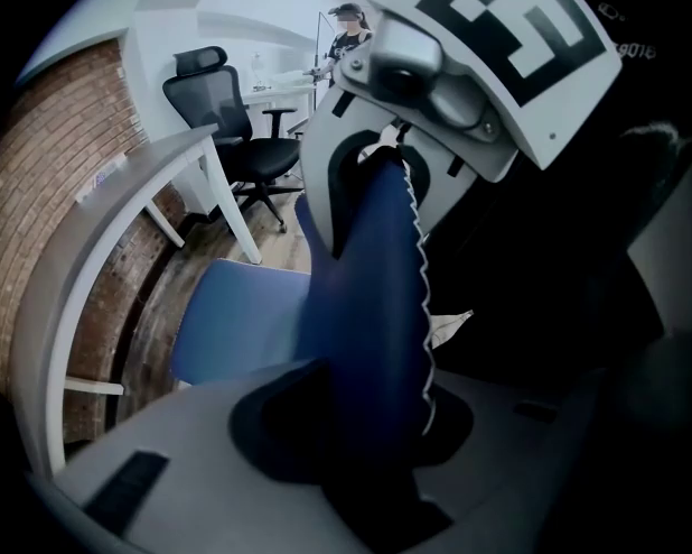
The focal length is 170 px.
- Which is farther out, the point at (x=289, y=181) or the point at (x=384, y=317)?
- The point at (x=289, y=181)
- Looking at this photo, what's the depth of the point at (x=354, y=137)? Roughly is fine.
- 0.07 m
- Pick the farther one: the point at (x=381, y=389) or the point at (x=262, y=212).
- The point at (x=262, y=212)
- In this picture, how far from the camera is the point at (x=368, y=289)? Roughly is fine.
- 0.10 m
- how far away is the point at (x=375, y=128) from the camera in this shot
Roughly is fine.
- 0.07 m
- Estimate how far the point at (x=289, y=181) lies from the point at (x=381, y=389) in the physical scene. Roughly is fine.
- 1.67 m
